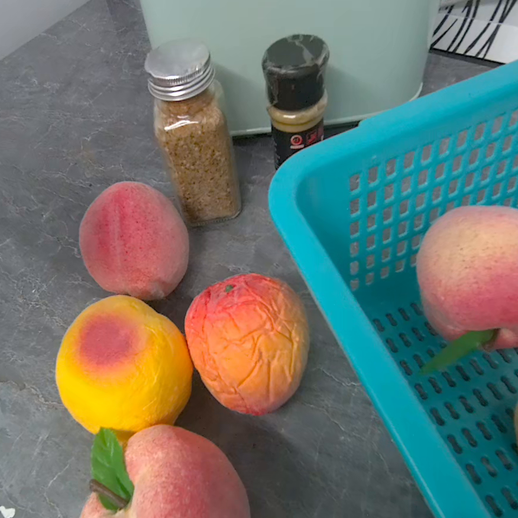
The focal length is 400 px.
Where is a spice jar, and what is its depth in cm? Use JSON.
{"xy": [193, 136], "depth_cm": 26.3}
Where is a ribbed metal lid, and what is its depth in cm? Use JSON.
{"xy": [177, 65], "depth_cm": 24.1}
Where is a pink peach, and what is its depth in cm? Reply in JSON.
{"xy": [493, 259], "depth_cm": 18.8}
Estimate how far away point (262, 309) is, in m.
0.200
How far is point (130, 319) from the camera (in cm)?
21.3
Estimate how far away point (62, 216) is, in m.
0.363
